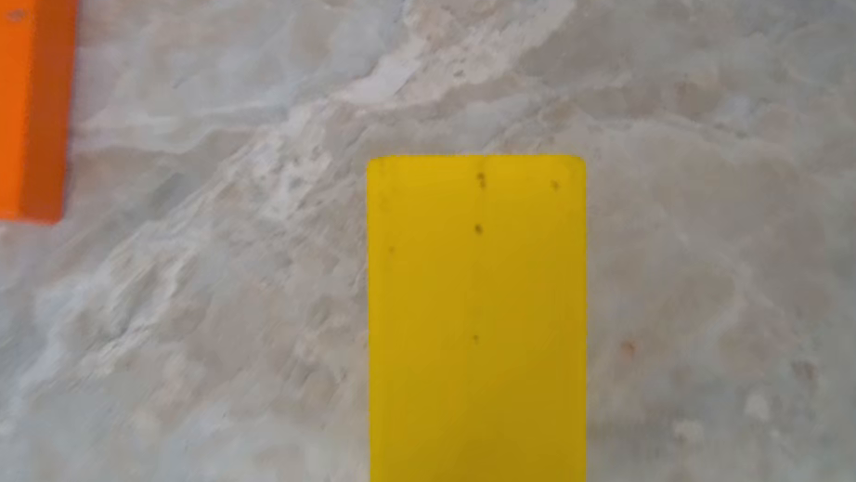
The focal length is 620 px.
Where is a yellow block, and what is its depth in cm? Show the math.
Position in the image: (474, 226)
Edge pixels: (370, 468), (584, 468)
Apparent span = 584 - 370 = 214 px
Physical span ≈ 2.9 cm
Depth = focal length × physical span / apparent span = 620 × 2.9 / 214 = 8.4 cm
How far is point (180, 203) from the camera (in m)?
0.15
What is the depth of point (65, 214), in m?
0.15
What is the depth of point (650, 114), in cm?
14.2
